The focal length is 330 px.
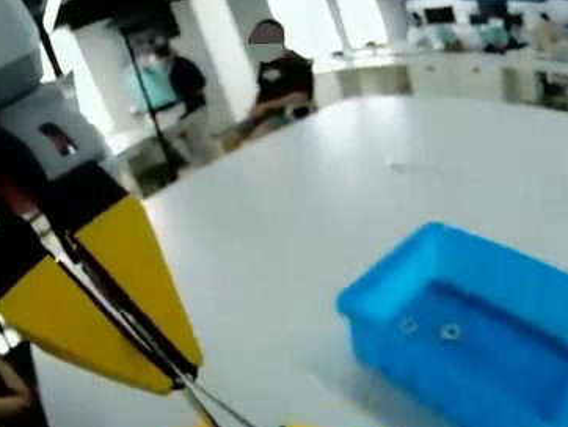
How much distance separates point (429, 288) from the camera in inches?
10.21

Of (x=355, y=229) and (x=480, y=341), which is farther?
(x=355, y=229)

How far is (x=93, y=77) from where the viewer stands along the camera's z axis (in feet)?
9.920

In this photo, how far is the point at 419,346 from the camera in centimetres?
16.2

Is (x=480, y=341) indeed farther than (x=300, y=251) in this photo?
No

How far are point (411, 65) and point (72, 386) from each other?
2.721 m

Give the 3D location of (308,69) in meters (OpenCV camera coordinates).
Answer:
(0.180, -0.969, 2.095)

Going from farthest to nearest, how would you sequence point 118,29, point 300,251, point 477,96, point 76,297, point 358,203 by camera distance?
point 477,96 > point 118,29 > point 358,203 > point 300,251 > point 76,297

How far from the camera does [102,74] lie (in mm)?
3055

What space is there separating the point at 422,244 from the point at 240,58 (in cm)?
368.8

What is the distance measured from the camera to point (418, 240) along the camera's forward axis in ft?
0.814

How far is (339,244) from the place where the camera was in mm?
361

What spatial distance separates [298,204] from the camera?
471 mm

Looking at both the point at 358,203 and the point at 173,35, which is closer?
the point at 358,203

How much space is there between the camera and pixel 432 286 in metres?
0.260

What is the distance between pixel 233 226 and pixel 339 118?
550 mm

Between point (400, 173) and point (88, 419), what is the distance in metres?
0.500

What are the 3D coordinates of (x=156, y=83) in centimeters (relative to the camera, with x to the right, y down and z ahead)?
(-67.1, -73.1, 163.3)

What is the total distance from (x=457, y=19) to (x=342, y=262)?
5008 mm

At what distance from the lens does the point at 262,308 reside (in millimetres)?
297

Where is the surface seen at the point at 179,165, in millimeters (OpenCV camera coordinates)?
(-692, -335, 2154)

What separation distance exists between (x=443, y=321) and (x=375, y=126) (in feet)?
1.930

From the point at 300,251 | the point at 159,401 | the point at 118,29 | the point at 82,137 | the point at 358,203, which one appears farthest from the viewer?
the point at 118,29
